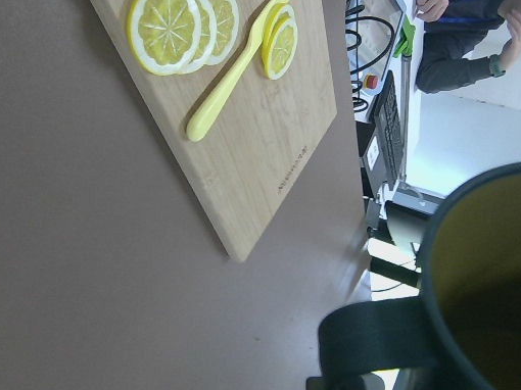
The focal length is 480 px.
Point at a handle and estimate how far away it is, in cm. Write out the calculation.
Location: (366, 337)
Endpoints: (320, 351), (430, 327)
Size in pixels = √((430 - 320)² + (351 - 327)²) = 113 px
Physical size ≈ 2.9 cm
Depth = focal length × physical size / size in pixels = 480 × 2.9 / 113 = 12.3 cm
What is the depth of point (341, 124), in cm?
69.8
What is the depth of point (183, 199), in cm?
40.6
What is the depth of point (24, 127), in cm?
26.0
